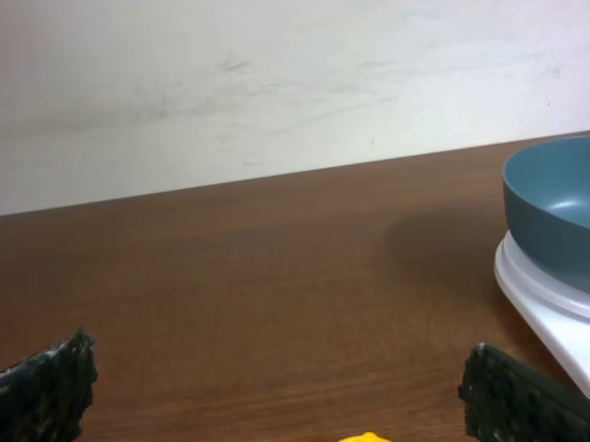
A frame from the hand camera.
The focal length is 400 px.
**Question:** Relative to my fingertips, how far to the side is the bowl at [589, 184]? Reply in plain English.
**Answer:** Laterally, the bowl lies away from the gripper tips by 26.8 centimetres right.

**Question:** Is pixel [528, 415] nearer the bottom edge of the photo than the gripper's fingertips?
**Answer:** Yes.

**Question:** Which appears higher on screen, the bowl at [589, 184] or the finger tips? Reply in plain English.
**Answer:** In the frame, the bowl at [589, 184] appears higher than the finger tips.

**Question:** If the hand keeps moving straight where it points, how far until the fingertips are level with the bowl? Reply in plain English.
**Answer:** Looking down the gripper's axis, the fingertips are behind the bowl by 25.8 centimetres.

